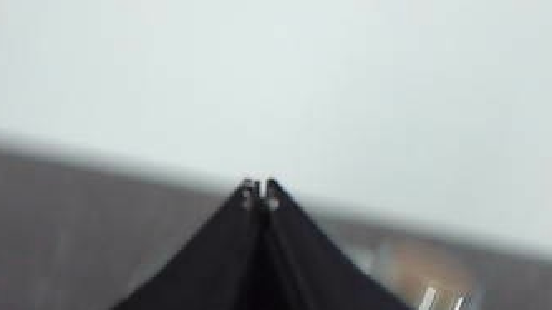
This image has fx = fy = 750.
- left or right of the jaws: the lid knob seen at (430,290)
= right
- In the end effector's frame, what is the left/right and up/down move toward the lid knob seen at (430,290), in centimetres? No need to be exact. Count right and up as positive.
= (7, -14)
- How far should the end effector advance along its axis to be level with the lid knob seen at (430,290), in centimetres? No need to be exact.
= 15
